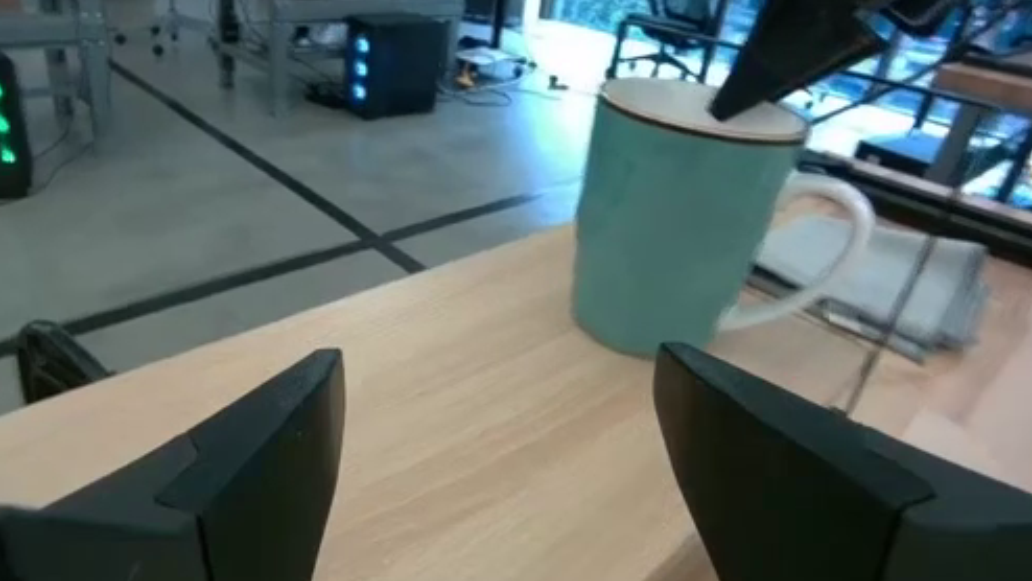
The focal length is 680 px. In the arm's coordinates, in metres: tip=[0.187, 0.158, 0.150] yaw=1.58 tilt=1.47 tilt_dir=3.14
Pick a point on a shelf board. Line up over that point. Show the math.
Shelf board: at (450, 356)
Spot straight below the gripper: below the picture
Error right in the picture ≈ 0.012 m
Error up in the picture ≈ 0.183 m
Picture right, in the arm's axes = (cos(yaw), sin(yaw)) = (cos(1.58), sin(1.58)) = (-0.009, 1.000)
Picture up, in the arm's axes = (-sin(yaw), cos(yaw)) = (-1.000, -0.009)
Move = error right × picture right + error up × picture up = 0.012 × (-0.009, 1.000) + 0.183 × (-1.000, -0.009) = (-0.183, 0.010) m
Goal = tip + move = (0.187, 0.158) + (-0.183, 0.010) = (0.004, 0.168) m
Length of the move = √((-0.183)² + 0.010²) = 0.183 m
Lined up before moving (within 0.02 m)? 0.183 ≥ 0.02, so no
